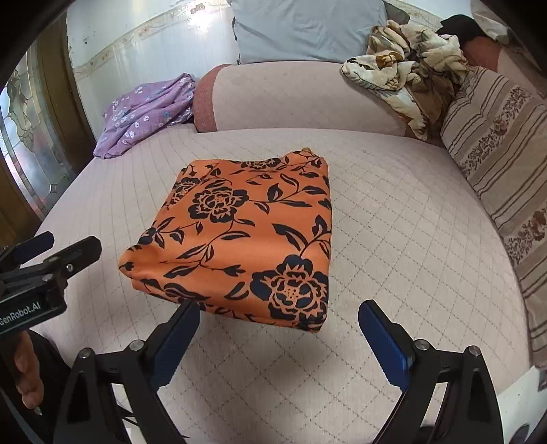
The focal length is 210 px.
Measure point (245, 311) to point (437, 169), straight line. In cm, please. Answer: About 52.3cm.
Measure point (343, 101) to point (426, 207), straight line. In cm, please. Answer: About 40.1cm.
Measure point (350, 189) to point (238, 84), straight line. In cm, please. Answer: About 50.6cm.
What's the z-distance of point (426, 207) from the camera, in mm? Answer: About 310mm.
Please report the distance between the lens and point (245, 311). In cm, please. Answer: About 19.1cm.
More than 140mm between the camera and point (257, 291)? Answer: Yep.
